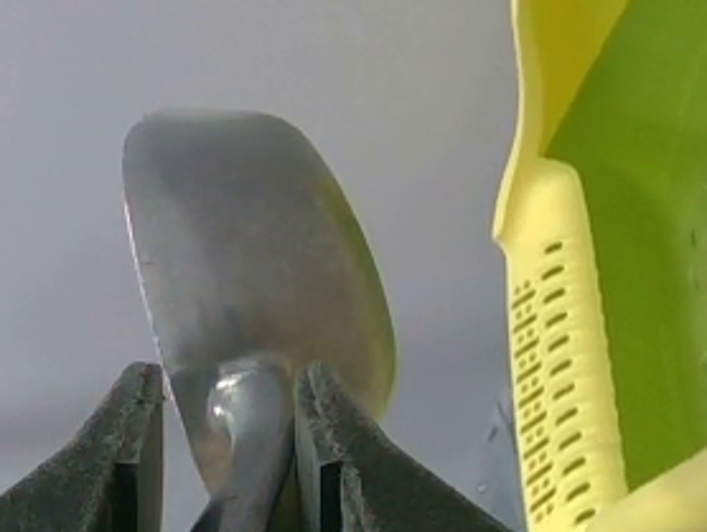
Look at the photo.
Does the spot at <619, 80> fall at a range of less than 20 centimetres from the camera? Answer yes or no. No.
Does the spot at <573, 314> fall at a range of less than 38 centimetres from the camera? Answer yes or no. No.
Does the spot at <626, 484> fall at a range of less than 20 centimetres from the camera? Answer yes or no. No.
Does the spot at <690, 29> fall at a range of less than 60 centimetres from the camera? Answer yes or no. Yes.
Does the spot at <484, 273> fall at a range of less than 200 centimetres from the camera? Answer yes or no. Yes.
